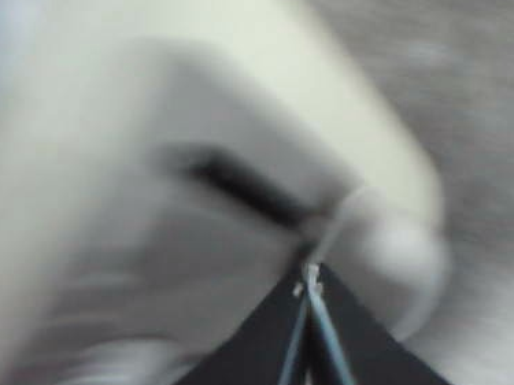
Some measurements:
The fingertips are 107 mm off the floor.
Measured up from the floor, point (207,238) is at 126 mm.
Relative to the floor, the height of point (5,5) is 176 mm.
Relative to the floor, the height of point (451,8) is 0 mm.
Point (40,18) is 175 mm above the floor.
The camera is 217 mm above the floor.
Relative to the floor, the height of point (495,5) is 0 mm.
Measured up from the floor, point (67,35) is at 170 mm.
